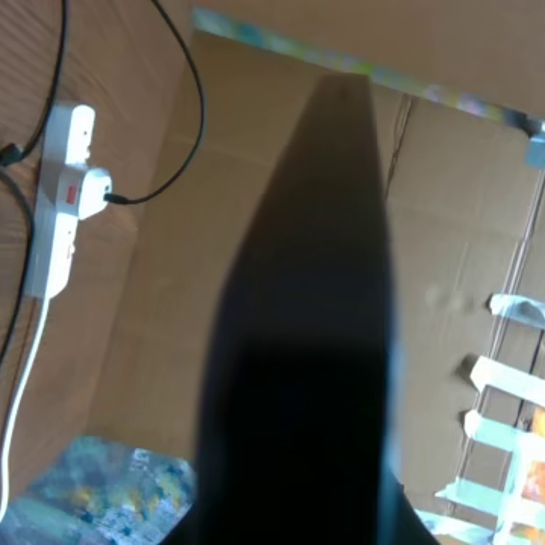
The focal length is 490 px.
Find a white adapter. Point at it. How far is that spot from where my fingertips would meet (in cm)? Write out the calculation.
Where the fingertips would meet: at (276, 447), depth ≈ 9.5 cm
White adapter: at (73, 183), depth ≈ 47.2 cm
Forward = object depth − fingertip depth = 47.2 − 9.5 = 37.7 cm
Right of the fingertips ≈ -20.0 cm
Down from the fingertips ≈ -12.0 cm
Straight-line distance = √(forward² + right² + down²) = √(37.7² + (-20.0)² + (-12.0)²) = 44.3 cm
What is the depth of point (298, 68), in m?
0.95
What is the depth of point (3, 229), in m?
0.44
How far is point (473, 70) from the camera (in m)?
0.84
